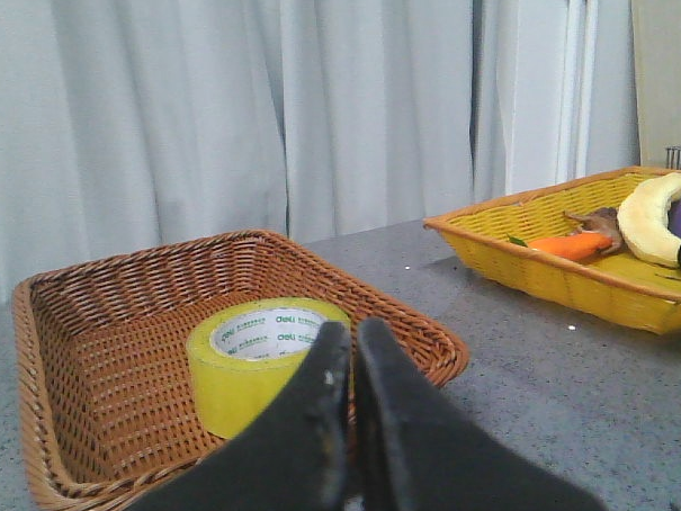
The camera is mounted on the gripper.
Farther one, the spot at pixel [358, 307] or the spot at pixel [607, 489]? The spot at pixel [358, 307].
Farther one, the spot at pixel [453, 440] or the spot at pixel [451, 266]? The spot at pixel [451, 266].
Farther one, the spot at pixel [340, 89] or the spot at pixel [548, 450]? The spot at pixel [340, 89].
How far is the spot at pixel [655, 154] from where the picture was taken? Round it. 103 cm.
